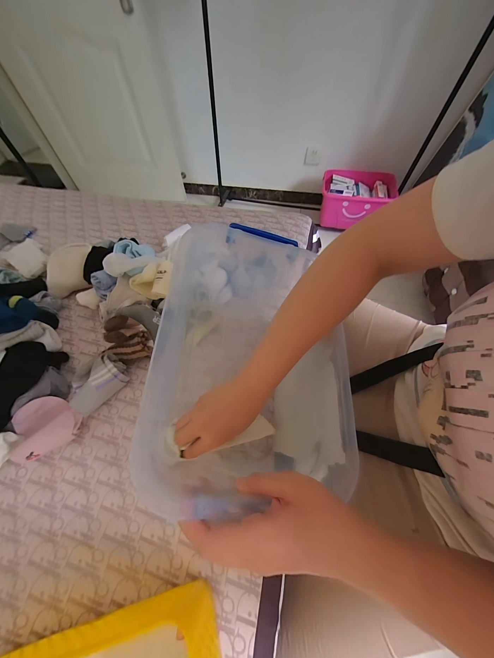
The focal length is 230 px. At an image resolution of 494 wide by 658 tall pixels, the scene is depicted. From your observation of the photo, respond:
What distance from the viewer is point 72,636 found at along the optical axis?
234mm

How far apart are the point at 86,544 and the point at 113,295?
0.37m

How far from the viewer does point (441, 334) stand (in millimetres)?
399

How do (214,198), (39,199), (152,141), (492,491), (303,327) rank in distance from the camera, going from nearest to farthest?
1. (492,491)
2. (303,327)
3. (39,199)
4. (152,141)
5. (214,198)

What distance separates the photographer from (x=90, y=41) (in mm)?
840

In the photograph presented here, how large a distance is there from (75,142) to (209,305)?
144.4 cm

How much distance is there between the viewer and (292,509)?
0.601ft

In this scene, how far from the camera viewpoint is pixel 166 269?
43.8 cm

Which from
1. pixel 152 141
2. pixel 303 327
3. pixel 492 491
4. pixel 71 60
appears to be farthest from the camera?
pixel 152 141

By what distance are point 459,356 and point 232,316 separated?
13.97 inches

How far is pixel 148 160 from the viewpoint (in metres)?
1.30

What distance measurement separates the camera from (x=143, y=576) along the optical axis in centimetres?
29.2

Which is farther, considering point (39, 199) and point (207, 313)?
point (39, 199)

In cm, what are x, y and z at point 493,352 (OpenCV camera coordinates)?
(20.0, 1.9, 18.7)

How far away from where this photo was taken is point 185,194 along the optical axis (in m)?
1.47

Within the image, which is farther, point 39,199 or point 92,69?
point 92,69

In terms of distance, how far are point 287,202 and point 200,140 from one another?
59.4 cm

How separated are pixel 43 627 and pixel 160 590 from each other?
0.14 metres

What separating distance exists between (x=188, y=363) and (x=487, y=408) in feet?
1.30

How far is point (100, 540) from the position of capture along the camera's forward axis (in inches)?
12.16

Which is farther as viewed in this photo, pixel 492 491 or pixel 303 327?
pixel 303 327

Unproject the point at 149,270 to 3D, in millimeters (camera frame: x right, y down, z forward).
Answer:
(-181, -108, 426)

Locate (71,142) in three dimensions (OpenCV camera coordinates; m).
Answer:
(-0.930, -0.984, 1.216)
